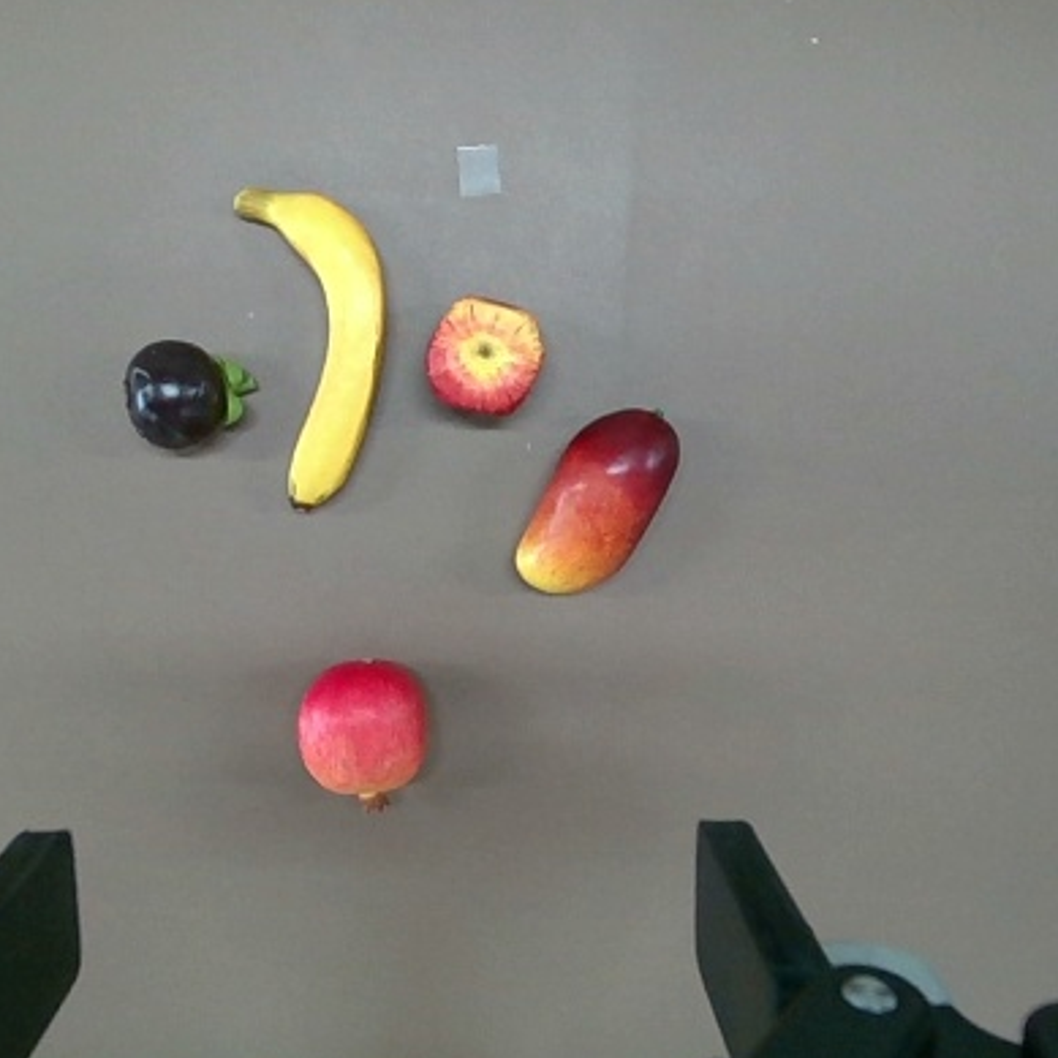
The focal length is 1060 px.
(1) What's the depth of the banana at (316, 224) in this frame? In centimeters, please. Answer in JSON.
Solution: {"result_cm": 60.8}
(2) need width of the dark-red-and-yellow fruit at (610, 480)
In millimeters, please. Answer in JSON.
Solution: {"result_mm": 61}
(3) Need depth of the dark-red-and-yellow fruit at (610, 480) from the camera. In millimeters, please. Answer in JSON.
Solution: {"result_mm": 590}
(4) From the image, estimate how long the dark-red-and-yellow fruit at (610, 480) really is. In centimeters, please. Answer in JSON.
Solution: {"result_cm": 11.5}
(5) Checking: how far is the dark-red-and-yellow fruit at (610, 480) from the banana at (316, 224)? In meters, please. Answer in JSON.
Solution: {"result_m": 0.223}
